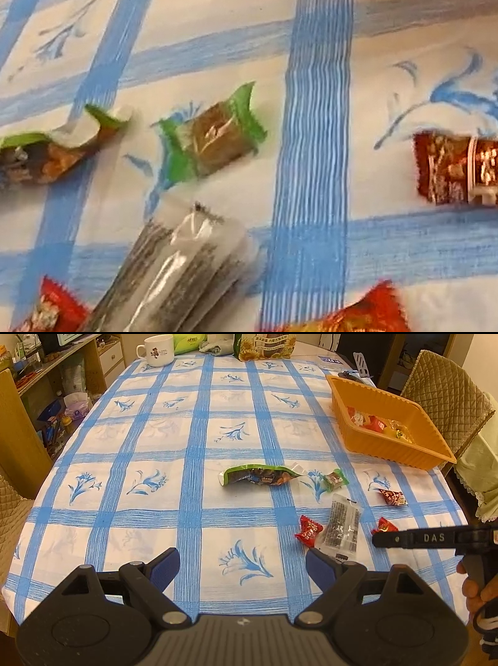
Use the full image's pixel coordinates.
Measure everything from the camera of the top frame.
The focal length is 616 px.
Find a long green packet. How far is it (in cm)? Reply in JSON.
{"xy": [16, 164], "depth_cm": 26.8}
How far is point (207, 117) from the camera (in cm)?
24.3
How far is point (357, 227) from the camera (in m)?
0.208
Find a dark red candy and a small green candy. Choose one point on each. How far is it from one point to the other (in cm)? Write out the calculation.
Dark red candy: pixel (492, 169), depth ~ 18.2 cm
Small green candy: pixel (213, 140), depth ~ 23.7 cm
Offset in the image plane ~ 9.4 cm
Depth offset = 23.7 - 18.2 = 5.5 cm
Distance = sqrt(offset in the image plane**2 + depth offset**2) = sqrt(9.4**2 + 5.5**2) = 10.9 cm
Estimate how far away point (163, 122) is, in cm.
25.0
